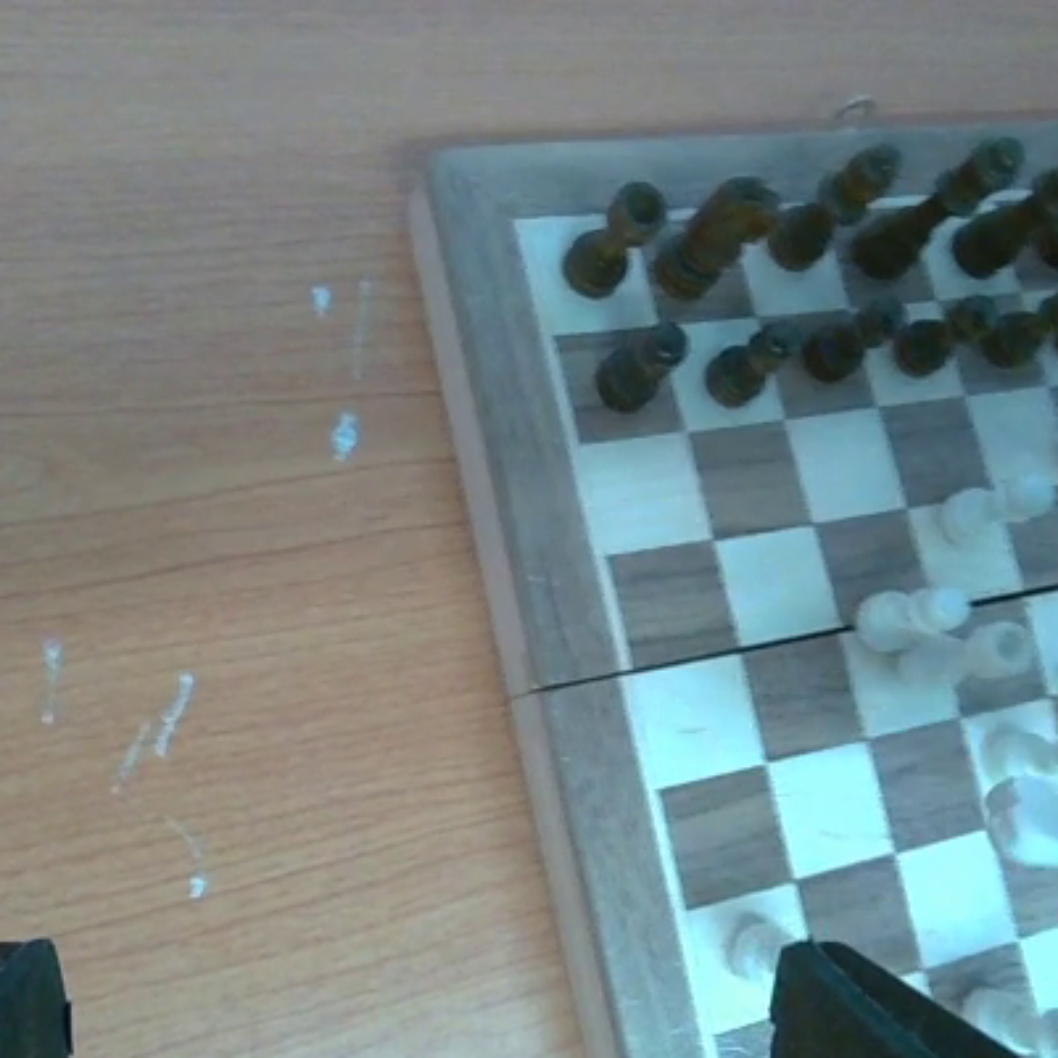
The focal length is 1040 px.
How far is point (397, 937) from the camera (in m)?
0.254
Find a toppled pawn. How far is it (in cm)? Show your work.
Location: (594, 265)
Edge pixels: (576, 291), (654, 184)
Size in pixels = √((654 − 576)² + (291 − 184)²) = 132 px
Actual size ≈ 3.3 cm
Depth = focal length × actual size / size in pixels = 1040 × 3.3 / 132 = 26.0 cm
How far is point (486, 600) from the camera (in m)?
0.275
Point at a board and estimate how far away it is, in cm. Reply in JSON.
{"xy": [729, 761], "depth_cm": 25.6}
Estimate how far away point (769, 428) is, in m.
0.275
